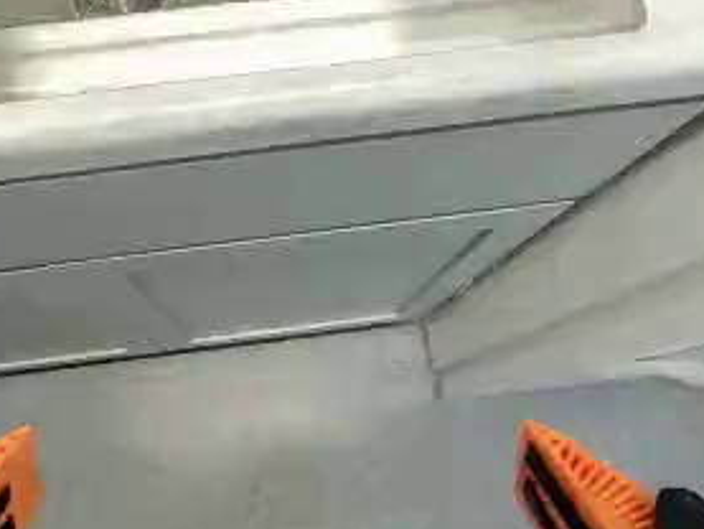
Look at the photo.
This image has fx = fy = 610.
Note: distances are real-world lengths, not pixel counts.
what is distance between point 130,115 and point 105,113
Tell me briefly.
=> About 0.013 meters.
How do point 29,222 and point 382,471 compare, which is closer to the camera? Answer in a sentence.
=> Point 29,222 sits closer.
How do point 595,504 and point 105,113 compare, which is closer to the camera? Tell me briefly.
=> Going with point 595,504.
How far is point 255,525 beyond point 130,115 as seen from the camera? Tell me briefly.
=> By about 0.765 meters.
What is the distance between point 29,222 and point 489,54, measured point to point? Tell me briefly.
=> About 0.289 meters apart.
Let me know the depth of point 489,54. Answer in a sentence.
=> It's about 0.328 meters away.
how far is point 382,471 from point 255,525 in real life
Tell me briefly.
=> 0.253 meters
